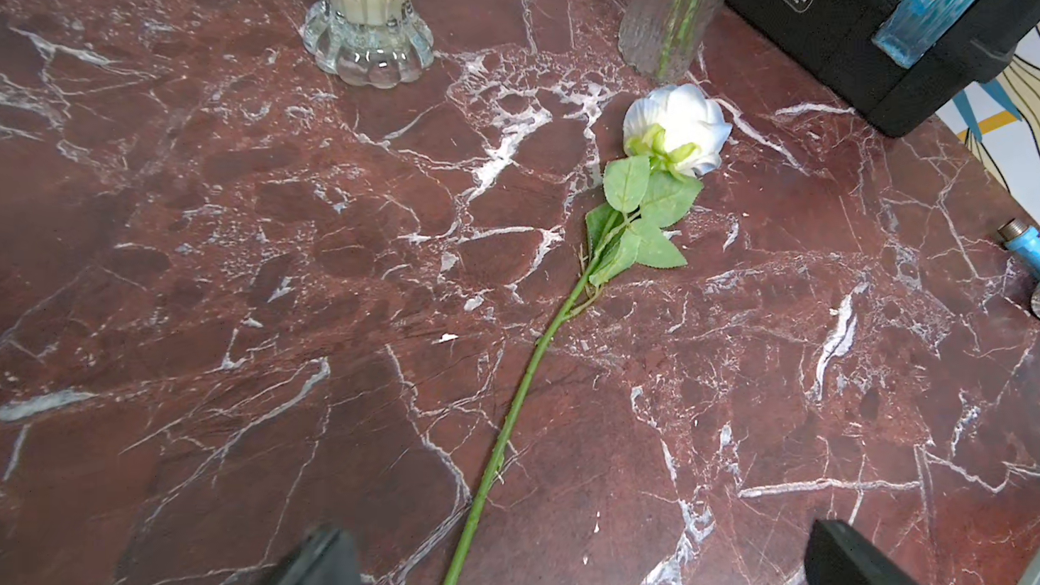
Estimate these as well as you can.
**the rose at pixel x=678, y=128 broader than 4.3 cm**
yes

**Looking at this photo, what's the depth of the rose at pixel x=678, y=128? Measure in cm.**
approx. 34.8 cm

